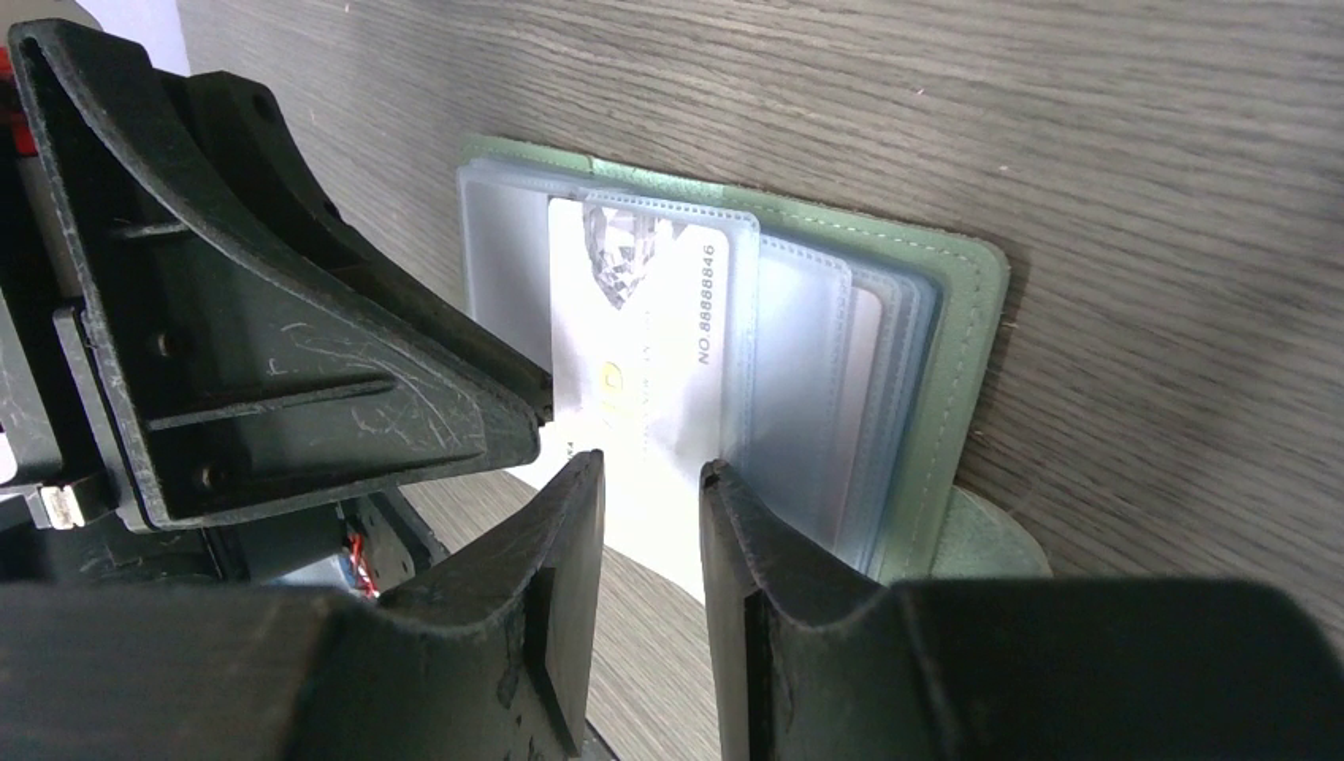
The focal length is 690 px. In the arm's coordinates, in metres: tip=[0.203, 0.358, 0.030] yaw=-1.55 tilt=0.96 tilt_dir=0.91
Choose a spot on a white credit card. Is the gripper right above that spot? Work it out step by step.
White credit card: at (636, 262)
Spot straight below the gripper: (686, 457)
Offset right in the image ~ -0.013 m
Offset up in the image ~ 0.043 m
Image right, in the arm's axes = (cos(yaw), sin(yaw)) = (cos(-1.55), sin(-1.55)) = (0.021, -1.000)
Image up, in the arm's axes = (-sin(yaw), cos(yaw)) = (1.000, 0.021)
Move = offset right * image right + offset up * image up = -0.013 * (0.021, -1.000) + 0.043 * (1.000, 0.021) = (0.043, 0.014) m
Goal = tip + move = (0.203, 0.358) + (0.043, 0.014) = (0.246, 0.372) m
Length of the move = sqrt(0.043**2 + 0.014**2) = 0.045 m
Lined up (within 0.02 m)? 0.045 >= 0.02, so no
